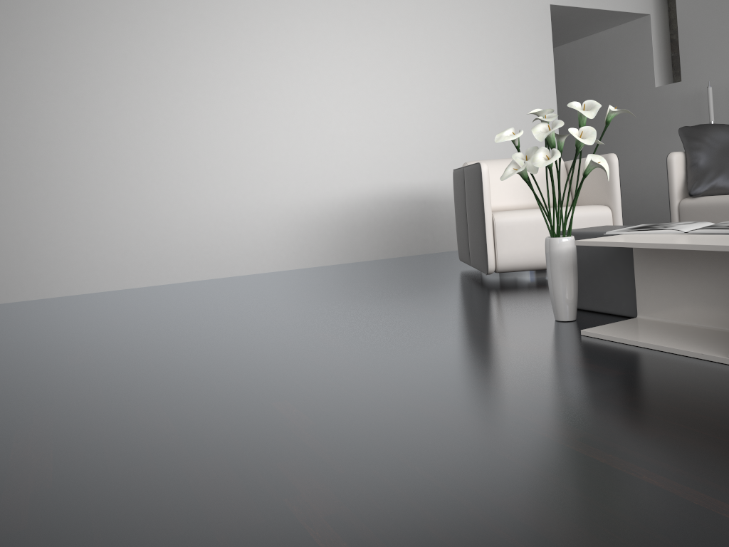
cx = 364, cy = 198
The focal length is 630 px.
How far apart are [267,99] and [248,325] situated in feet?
8.21

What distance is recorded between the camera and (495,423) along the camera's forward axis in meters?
1.35

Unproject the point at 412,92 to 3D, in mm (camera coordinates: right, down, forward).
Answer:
(410, -898, 5351)

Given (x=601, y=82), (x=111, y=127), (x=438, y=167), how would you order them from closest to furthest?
(x=111, y=127) < (x=438, y=167) < (x=601, y=82)

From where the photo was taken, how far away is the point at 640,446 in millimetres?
1181

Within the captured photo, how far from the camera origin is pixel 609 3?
6418mm

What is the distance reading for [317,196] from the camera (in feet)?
16.2

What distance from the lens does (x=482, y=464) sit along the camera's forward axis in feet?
3.77

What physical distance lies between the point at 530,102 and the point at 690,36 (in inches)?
74.3

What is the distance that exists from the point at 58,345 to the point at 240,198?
88.7 inches

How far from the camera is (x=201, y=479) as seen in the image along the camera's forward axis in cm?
117

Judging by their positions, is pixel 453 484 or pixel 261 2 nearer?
pixel 453 484

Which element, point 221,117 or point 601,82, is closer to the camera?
point 221,117

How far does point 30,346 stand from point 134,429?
134 centimetres

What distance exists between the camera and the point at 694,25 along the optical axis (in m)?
6.24

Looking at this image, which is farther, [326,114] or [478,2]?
[478,2]

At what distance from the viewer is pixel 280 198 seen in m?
4.80

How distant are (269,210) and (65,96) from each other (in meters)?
1.59

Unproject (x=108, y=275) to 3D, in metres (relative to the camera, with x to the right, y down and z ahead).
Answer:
(-1.73, 0.52, 4.25)

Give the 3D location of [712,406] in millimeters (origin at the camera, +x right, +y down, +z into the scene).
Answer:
(756, 451, 1359)

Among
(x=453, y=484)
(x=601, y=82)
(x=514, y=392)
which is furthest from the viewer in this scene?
(x=601, y=82)

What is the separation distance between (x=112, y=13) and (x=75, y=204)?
1.33m

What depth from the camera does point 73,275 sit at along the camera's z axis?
416 centimetres
